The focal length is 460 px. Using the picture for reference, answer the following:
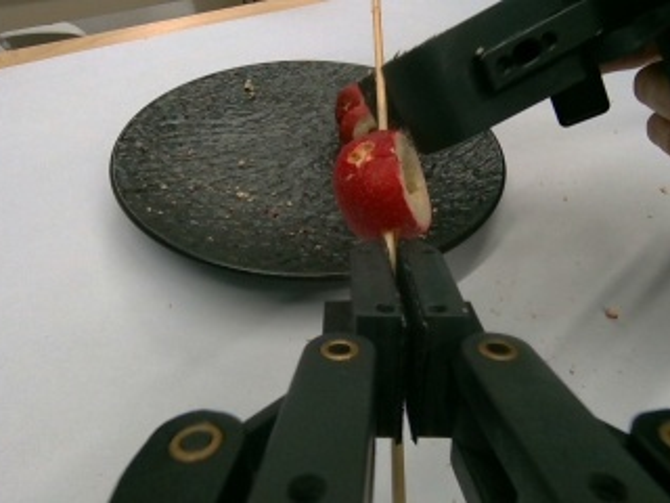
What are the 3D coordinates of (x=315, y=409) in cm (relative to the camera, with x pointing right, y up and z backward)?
(-0.3, -2.0, -5.9)

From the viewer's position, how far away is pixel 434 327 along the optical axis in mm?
76

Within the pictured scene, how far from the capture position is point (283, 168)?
25.5cm

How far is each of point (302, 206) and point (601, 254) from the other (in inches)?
6.04

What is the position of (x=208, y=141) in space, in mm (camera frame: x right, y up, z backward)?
(-73, 64, -265)

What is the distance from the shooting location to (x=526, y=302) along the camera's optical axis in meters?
0.20

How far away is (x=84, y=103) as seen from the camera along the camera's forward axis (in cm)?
31.7

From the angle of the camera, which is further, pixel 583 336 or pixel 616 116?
pixel 616 116

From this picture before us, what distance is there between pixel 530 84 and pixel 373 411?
0.295ft

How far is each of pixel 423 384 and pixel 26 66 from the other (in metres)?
0.41

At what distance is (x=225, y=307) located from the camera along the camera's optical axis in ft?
0.64

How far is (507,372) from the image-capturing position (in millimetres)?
64

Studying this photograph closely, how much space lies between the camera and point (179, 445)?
57 millimetres

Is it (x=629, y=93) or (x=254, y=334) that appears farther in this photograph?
(x=629, y=93)

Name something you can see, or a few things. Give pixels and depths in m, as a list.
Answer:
- round black textured plate [218, 158]: 0.255 m

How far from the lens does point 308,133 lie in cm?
28.1

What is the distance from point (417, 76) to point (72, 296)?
0.559 ft
